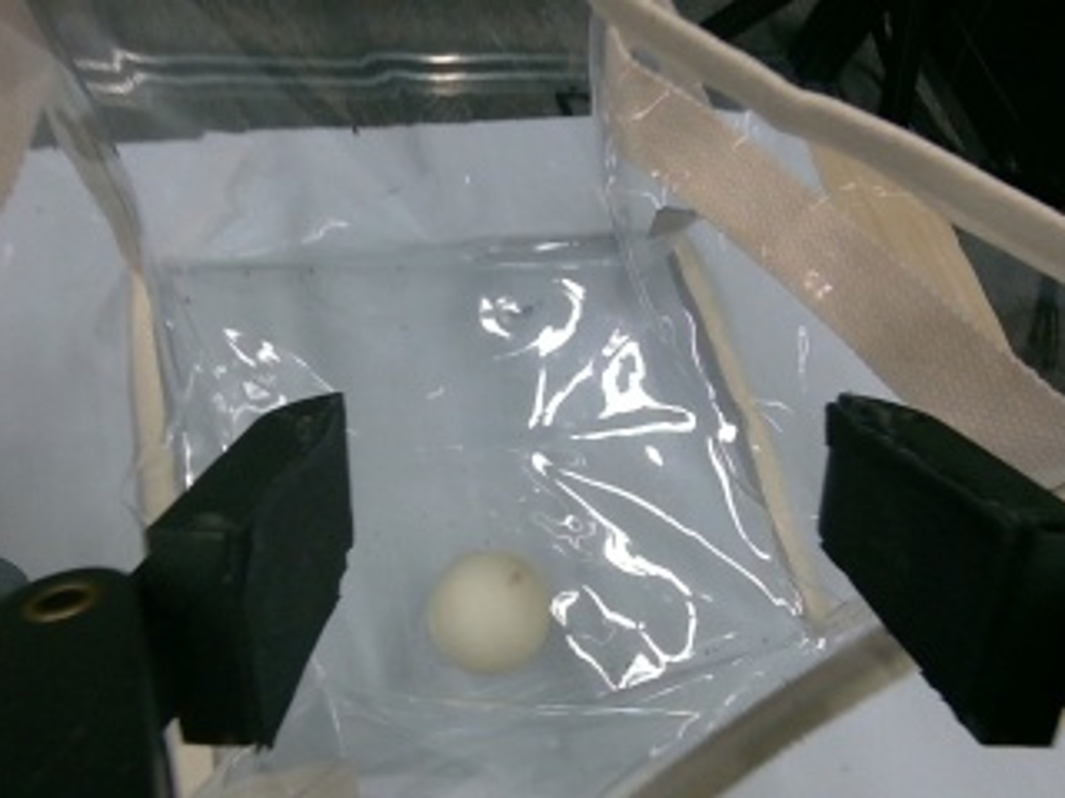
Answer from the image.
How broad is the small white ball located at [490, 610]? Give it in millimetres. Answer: 45
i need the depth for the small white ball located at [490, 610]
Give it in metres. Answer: 0.271
